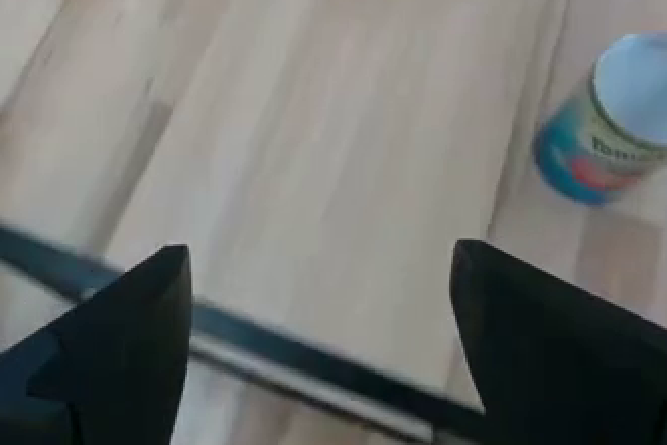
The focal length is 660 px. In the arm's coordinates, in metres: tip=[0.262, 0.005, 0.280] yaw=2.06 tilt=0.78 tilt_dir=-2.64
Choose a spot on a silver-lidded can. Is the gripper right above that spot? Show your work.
Silver-lidded can: pixel (645, 109)
Spot straight below the gripper: (296, 361)
Gap right in the picture: about 0.184 m
Gap up in the picture: about 0.133 m
Picture right, in the arm's axes = (cos(yaw), sin(yaw)) = (cos(2.06), sin(2.06)) = (-0.470, 0.883)
Picture up, in the arm's axes = (-sin(yaw), cos(yaw)) = (-0.883, -0.470)
Move = gap right * picture right + gap up * picture up = 0.184 * (-0.470, 0.883) + 0.133 * (-0.883, -0.470) = (-0.204, 0.100) m
Target = tip + move = (0.262, 0.005) + (-0.204, 0.100) = (0.058, 0.105) m
Length of the move = sqrt((-0.204)^2 + 0.100^2) = 0.227 m
Lined up (within 0.02 m)? 0.227 >= 0.02, so no
